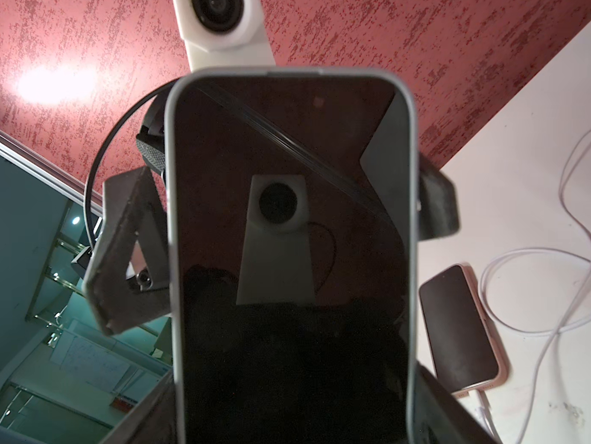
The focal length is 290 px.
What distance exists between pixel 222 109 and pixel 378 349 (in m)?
0.081

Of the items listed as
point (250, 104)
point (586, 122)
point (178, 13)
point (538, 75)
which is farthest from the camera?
point (538, 75)

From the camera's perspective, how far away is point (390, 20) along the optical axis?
20.13 inches

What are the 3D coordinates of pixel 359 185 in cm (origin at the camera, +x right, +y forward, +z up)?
(1.9, 8.6, 1.0)

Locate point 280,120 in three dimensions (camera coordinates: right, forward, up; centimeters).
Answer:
(-0.4, 8.3, 2.7)

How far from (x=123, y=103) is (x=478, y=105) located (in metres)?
0.730

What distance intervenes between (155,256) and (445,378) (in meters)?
0.339

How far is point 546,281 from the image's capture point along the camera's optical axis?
301 mm

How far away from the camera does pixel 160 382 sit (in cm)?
8.5

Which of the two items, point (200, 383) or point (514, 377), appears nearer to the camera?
point (200, 383)

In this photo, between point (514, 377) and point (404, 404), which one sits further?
point (514, 377)

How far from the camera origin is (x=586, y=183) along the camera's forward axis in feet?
1.047

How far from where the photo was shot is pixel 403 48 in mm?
531

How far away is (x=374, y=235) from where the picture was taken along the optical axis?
88 mm

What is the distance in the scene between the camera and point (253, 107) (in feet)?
0.269

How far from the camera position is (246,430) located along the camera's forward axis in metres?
0.087

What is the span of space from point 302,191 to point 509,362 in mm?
327
